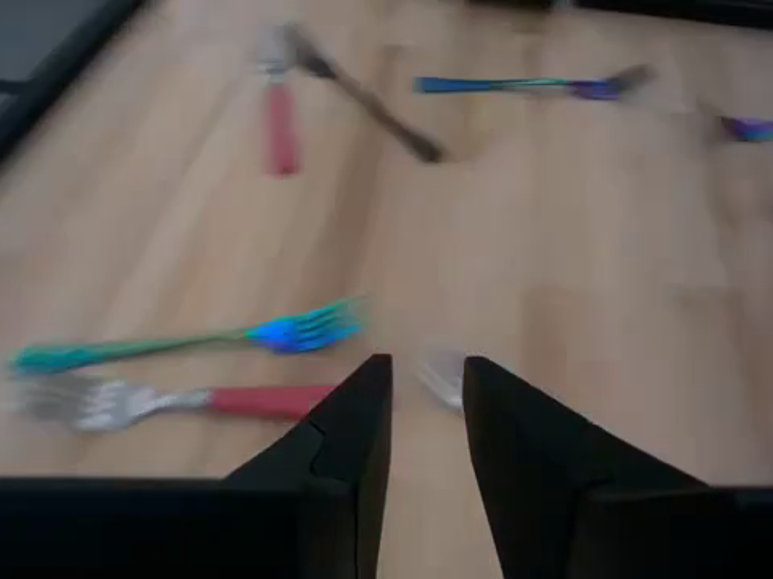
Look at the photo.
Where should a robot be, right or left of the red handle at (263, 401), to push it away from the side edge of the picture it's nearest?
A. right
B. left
B
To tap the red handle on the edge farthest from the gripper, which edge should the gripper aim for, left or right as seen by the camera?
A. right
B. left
B
